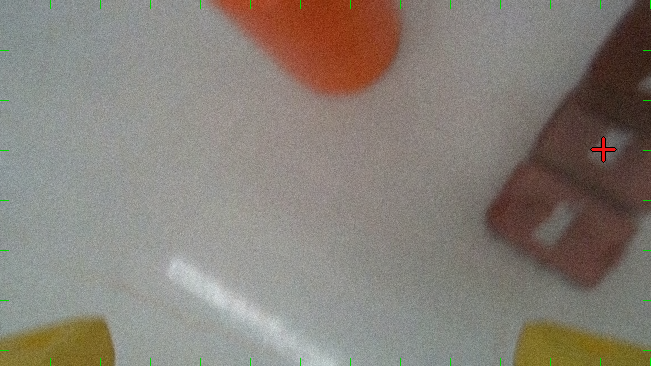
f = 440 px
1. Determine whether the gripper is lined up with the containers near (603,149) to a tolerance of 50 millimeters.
No.
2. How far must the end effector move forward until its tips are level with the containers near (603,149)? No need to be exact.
60 millimeters.
